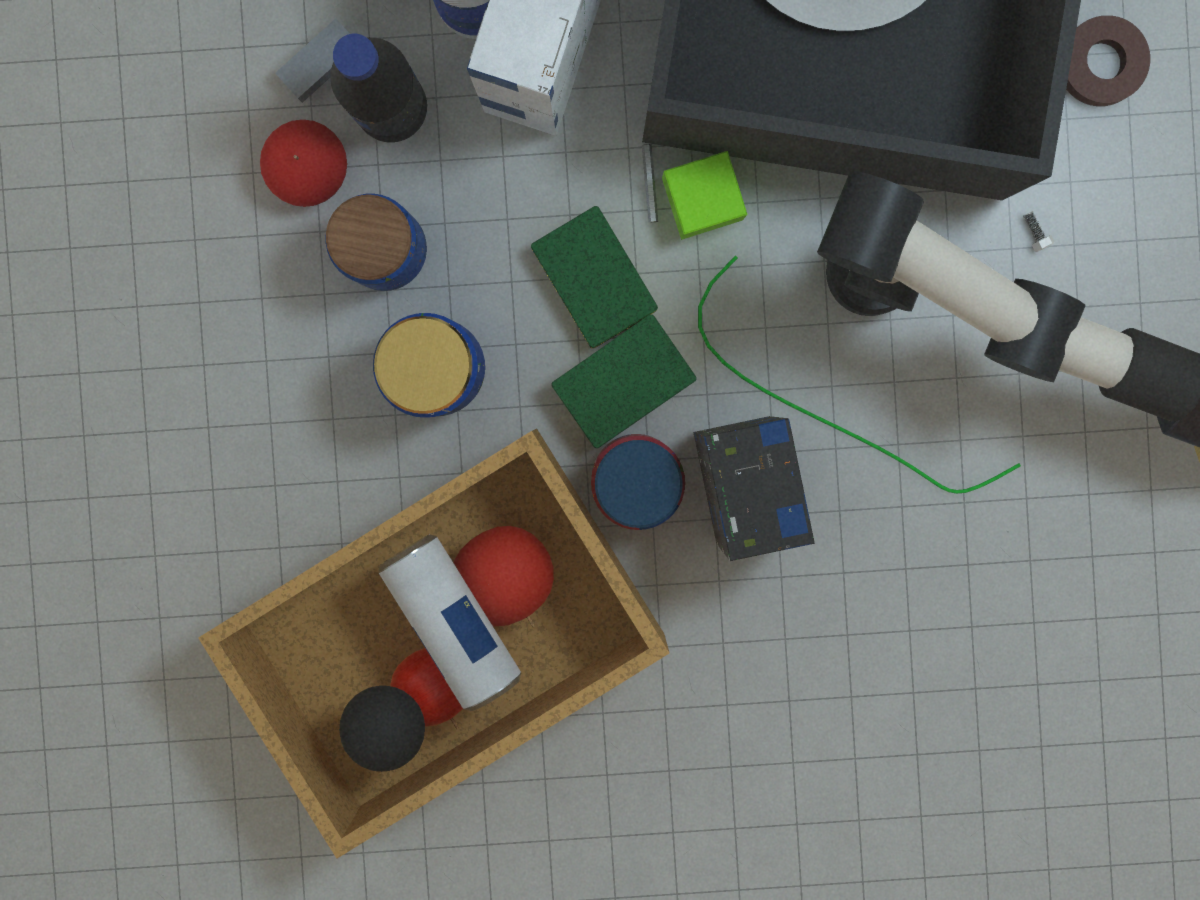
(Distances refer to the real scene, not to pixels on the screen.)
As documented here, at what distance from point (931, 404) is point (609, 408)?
0.882 feet

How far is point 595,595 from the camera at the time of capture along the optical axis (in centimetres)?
156.3

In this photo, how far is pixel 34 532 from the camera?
1564 millimetres

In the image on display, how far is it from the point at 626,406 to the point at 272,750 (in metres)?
0.386

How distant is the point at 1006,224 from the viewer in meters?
1.557

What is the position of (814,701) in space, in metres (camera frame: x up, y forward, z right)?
(-0.208, 1.568, 0.178)

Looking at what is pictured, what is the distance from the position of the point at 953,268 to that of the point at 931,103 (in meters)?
0.285

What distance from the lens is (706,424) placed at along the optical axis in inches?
61.49

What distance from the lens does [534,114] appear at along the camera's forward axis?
1469 mm

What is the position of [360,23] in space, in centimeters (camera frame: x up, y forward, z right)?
(35.0, 155.3, -19.6)

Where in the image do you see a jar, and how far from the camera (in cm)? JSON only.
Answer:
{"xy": [376, 242], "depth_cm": 144.1}

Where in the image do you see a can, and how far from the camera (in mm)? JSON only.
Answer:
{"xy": [450, 623], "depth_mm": 1449}

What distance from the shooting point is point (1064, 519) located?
1.564 meters

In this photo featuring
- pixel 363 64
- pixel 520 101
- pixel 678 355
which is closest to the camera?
pixel 363 64

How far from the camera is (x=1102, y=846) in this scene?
1.572 metres

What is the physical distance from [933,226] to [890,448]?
18.6 cm

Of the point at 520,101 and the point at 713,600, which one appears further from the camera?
the point at 713,600

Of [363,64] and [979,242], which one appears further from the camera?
[979,242]

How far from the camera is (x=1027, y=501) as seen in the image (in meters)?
1.564
